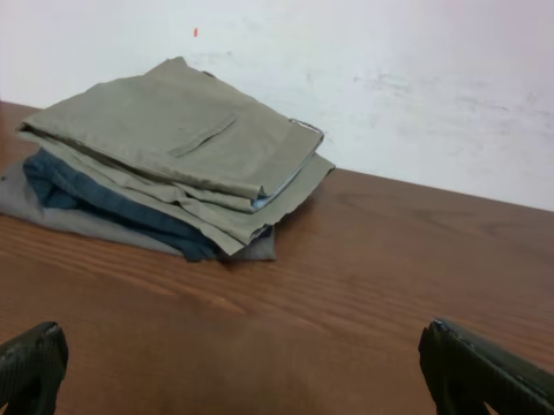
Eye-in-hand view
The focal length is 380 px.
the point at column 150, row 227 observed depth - 36 centimeters
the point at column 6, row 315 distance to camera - 27 centimeters
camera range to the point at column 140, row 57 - 56 centimeters
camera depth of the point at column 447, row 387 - 9 centimeters
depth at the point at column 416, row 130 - 57 centimeters
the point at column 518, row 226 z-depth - 55 centimeters
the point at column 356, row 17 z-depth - 51 centimeters
